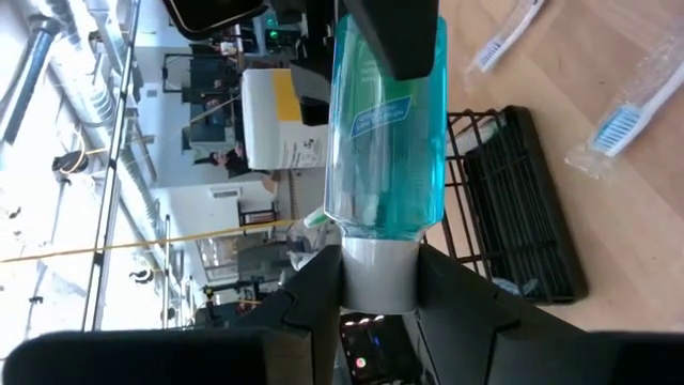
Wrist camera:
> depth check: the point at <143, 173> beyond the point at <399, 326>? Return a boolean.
True
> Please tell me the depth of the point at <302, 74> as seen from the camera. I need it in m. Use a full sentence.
The photo places the point at <302, 74> at a depth of 0.17 m.
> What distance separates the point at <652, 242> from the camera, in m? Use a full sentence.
The camera sees the point at <652, 242> at a depth of 0.20 m.
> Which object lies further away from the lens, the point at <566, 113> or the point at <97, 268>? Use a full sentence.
As for the point at <566, 113> and the point at <97, 268>, the farther away is the point at <97, 268>.
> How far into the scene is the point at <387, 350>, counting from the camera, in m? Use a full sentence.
As far as I can tell, the point at <387, 350> is 2.32 m from the camera.
